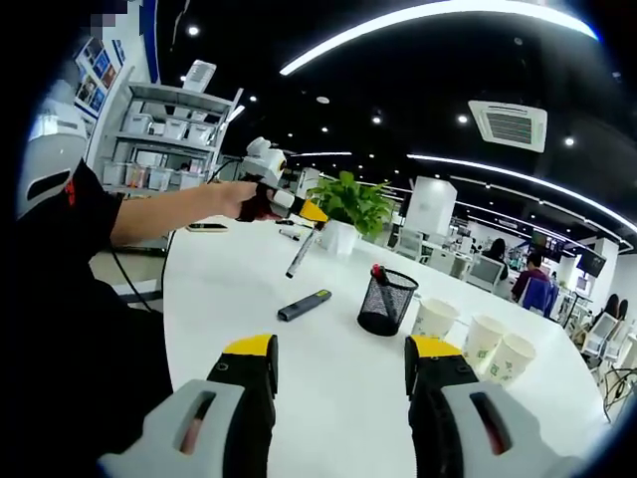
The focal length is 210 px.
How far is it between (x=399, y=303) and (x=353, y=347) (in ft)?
0.334

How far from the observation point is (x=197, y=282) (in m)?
0.318

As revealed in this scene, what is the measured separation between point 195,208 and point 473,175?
567.2 cm

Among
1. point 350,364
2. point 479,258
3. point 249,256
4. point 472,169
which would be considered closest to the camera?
point 350,364

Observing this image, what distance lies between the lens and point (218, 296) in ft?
0.997

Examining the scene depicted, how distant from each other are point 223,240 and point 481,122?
2.866m

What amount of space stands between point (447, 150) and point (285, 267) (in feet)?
13.958

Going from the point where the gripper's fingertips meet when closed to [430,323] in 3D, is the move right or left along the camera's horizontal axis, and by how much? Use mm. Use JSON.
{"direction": "right", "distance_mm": 133}

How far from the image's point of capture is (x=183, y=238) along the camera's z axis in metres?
0.498

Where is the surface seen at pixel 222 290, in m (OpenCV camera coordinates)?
(-0.198, 0.084, 0.328)

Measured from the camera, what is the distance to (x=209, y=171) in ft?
6.104

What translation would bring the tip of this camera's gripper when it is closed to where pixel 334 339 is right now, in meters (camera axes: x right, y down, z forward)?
(-0.010, 0.089, 0.163)

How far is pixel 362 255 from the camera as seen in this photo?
95.9 centimetres

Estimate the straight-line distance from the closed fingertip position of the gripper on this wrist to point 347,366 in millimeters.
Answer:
148

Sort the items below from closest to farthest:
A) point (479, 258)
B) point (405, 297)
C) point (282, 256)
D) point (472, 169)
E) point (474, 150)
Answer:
1. point (405, 297)
2. point (282, 256)
3. point (479, 258)
4. point (474, 150)
5. point (472, 169)

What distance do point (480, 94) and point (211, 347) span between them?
2852 millimetres

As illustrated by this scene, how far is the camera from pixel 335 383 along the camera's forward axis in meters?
0.200

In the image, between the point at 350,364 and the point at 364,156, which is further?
the point at 364,156

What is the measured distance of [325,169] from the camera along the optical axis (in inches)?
206.71

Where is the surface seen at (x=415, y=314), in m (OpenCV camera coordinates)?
(0.189, 0.166, 0.443)

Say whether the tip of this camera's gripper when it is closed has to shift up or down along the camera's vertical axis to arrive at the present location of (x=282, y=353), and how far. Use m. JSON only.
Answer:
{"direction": "down", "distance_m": 0.082}

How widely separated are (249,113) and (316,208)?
514.2 cm

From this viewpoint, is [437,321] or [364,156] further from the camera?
[364,156]

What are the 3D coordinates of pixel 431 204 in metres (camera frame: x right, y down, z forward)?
(2.426, -0.950, 4.784)

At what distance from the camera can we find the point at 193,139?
1.738 metres

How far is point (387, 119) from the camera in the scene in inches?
125.45

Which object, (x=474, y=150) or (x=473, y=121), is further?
(x=474, y=150)
